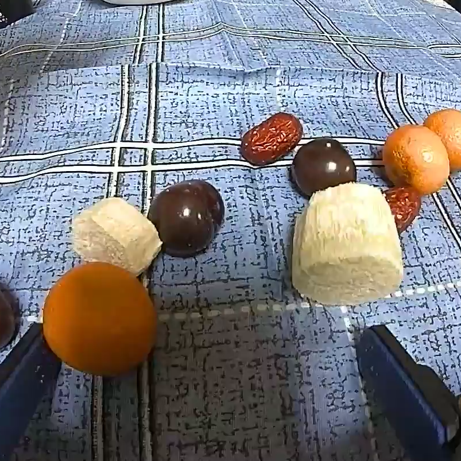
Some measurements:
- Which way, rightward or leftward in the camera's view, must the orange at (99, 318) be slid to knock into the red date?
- Rightward
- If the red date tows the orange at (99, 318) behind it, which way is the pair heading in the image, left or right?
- Right
